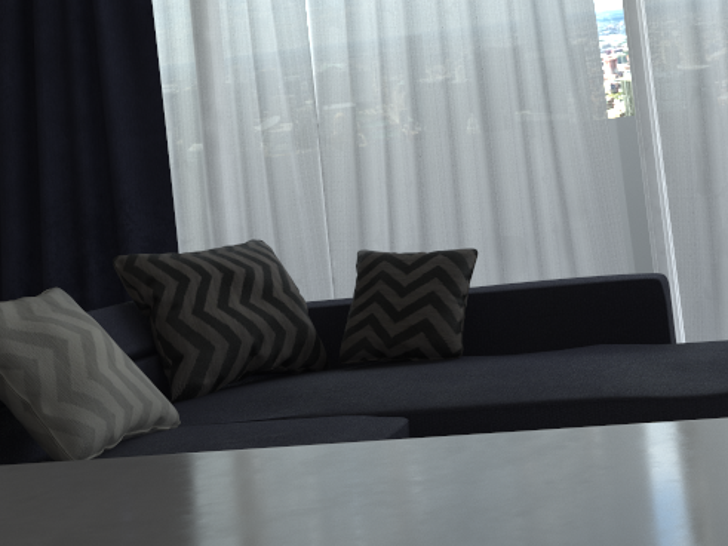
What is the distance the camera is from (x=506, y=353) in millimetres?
4203

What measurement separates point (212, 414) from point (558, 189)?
1.65m

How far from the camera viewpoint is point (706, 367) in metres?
3.52

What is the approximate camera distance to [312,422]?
11.1 ft

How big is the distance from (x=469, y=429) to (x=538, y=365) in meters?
0.40

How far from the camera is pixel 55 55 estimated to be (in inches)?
206

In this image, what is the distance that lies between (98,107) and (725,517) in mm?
5052

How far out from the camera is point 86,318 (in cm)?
340

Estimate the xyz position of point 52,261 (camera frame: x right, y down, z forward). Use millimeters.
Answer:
(-1199, -55, 5271)

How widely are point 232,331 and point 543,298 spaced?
96cm

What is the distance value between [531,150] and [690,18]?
754 mm

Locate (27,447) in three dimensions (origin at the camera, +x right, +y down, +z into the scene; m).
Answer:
(-0.81, 0.41, 3.38)

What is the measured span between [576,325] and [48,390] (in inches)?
66.6

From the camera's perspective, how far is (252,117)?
5.12m

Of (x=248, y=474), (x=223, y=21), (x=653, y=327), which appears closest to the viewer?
(x=248, y=474)

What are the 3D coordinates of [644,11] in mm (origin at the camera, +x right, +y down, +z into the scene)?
(1027, -949, 4683)

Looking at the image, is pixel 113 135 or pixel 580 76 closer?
pixel 580 76

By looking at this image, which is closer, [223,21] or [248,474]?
[248,474]

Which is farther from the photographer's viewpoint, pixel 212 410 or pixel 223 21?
pixel 223 21

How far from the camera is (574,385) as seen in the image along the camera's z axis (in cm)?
341

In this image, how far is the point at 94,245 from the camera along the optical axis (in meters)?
5.26

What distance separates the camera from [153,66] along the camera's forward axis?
5.13 m

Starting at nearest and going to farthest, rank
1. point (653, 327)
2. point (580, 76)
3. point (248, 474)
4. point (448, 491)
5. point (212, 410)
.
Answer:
point (448, 491) < point (248, 474) < point (212, 410) < point (653, 327) < point (580, 76)
